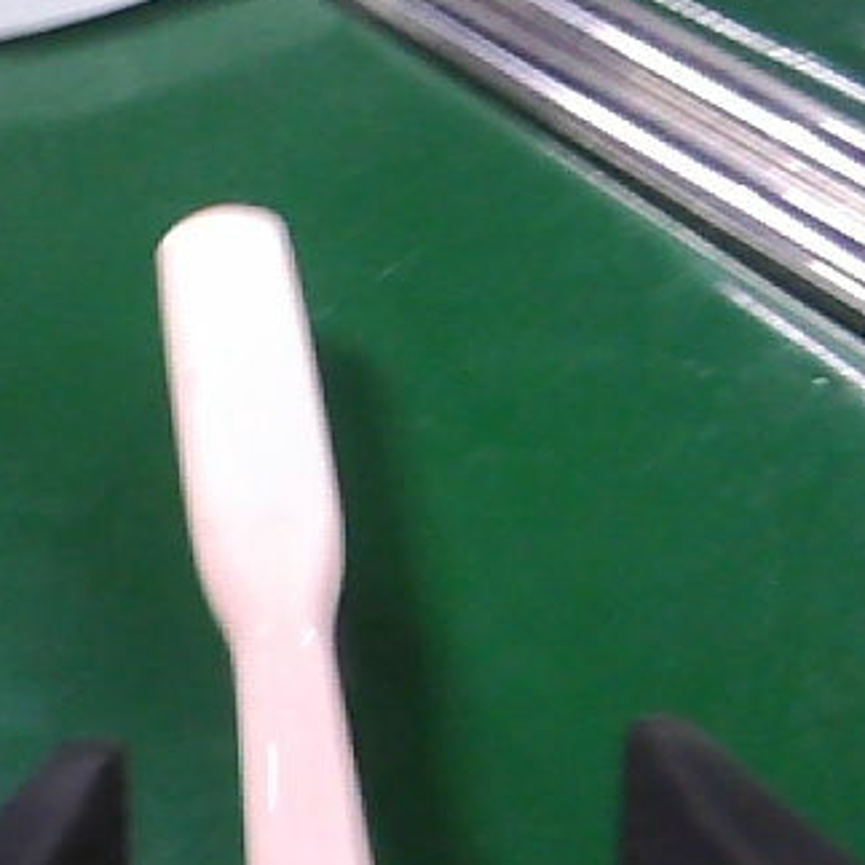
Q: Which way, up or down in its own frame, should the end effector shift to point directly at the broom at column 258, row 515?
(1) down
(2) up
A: 1
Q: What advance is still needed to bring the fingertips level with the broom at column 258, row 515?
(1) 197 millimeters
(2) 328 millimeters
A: 1
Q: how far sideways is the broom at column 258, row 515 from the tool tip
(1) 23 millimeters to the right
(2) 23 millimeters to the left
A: 2
